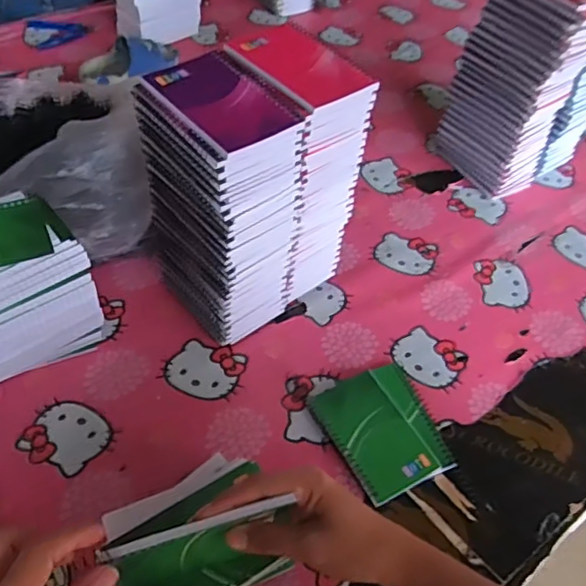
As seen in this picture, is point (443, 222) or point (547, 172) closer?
point (443, 222)

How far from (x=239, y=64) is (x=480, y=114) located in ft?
1.49

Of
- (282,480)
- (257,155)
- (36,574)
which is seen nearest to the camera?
(36,574)

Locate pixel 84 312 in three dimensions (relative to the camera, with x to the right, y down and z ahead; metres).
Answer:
(-0.224, 0.021, 0.627)

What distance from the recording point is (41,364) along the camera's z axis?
0.66m

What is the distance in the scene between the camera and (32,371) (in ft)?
2.15

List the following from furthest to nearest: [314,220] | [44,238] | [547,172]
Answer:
[547,172]
[314,220]
[44,238]

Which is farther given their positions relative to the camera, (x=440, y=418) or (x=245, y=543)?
(x=440, y=418)

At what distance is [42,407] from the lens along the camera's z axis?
62.9 centimetres

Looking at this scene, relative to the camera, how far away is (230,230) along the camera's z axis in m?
0.53

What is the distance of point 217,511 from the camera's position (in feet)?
1.28

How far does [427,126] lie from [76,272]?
69.7 cm

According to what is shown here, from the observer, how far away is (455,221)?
0.86 metres

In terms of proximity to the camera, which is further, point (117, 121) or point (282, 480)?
point (117, 121)

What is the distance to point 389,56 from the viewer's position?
1.21 metres

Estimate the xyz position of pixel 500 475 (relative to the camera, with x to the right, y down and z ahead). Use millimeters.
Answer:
(215, 190, 608)

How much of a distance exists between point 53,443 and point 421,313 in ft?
1.48

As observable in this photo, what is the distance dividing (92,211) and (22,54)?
0.60 meters

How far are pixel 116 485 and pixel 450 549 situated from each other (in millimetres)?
329

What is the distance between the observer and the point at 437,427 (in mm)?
642

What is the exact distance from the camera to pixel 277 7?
123.5 cm

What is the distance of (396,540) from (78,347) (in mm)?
426

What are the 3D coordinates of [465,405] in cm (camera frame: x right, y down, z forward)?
(19.5, 12.7, 66.4)
